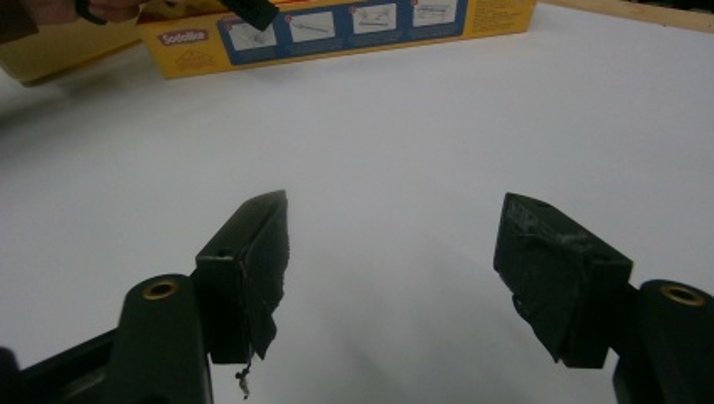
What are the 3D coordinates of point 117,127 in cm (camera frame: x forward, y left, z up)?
(29.4, 19.3, 6.2)

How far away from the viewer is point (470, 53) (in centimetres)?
32.4

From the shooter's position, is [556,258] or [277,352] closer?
[556,258]

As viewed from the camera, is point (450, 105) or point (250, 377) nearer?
point (250, 377)

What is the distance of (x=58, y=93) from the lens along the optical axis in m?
0.339

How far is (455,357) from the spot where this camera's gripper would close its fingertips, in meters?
0.080

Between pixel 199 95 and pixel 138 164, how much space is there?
0.089 meters

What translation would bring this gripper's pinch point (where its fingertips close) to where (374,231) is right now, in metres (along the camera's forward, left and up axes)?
(0.091, -0.002, -0.008)

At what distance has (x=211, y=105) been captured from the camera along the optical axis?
0.304 metres

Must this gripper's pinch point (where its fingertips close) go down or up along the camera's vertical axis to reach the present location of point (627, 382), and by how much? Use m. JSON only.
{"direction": "down", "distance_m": 0.023}

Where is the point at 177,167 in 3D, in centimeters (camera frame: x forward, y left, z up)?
(25.4, 12.4, 2.5)

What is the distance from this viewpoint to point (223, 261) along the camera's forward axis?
0.228 feet

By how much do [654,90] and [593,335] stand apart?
0.920ft

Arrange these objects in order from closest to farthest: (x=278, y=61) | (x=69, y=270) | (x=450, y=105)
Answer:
(x=69, y=270), (x=450, y=105), (x=278, y=61)

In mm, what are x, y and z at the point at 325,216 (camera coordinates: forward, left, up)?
(213, 17, -8)

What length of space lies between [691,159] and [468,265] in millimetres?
159

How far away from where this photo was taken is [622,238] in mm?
186

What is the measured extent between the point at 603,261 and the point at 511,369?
10.4cm

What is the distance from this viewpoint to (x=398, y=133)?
25.7 centimetres

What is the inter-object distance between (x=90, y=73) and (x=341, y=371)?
0.386 m

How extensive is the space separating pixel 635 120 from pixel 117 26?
46.5 cm

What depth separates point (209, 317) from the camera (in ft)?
0.239

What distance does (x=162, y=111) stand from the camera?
0.995 ft

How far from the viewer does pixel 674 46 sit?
30.2 cm

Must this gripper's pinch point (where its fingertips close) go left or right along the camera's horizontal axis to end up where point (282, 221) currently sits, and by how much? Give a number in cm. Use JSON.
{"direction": "left", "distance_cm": 2.8}

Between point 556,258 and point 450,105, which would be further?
point 450,105

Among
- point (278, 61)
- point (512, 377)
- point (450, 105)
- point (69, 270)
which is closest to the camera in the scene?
point (512, 377)
